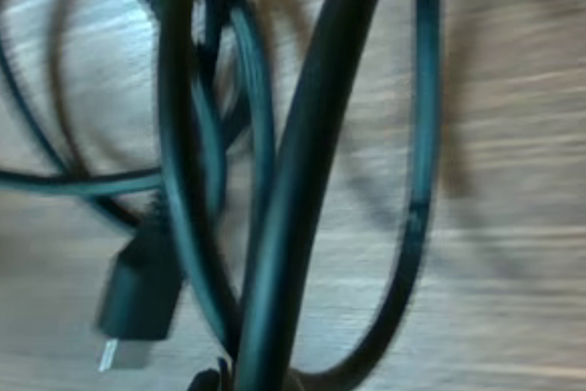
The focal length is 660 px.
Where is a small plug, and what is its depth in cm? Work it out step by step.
Location: (145, 279)
Opposite edges: (108, 279), (178, 300)
Apparent size = √((178 - 108)² + (300 - 279)²) = 73 px
Physical size ≈ 1.9 cm
Distance from the camera = focal length × physical size / apparent size = 660 × 1.9 / 73 = 17.2 cm
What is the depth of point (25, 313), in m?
0.237
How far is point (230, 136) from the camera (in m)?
0.165
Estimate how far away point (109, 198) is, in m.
0.193
